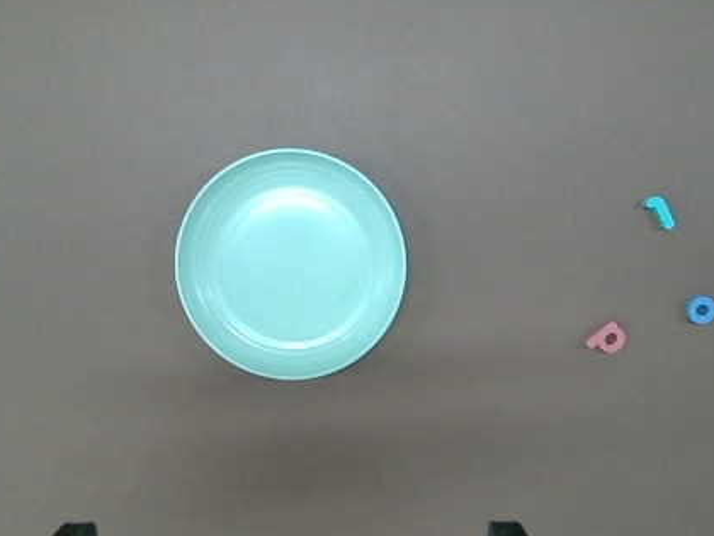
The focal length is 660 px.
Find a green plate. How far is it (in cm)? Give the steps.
Location: (291, 264)
Edges: (209, 182), (373, 346)
Span in pixels = sqrt((373 - 209)^2 + (346 - 182)^2) = 232 px
Real span: about 19.9 cm
Depth = focal length * real span / span in pixels = 660 * 19.9 / 232 = 56.6 cm
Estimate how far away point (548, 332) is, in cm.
59.1
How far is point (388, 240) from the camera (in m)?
0.565
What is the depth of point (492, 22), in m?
0.561
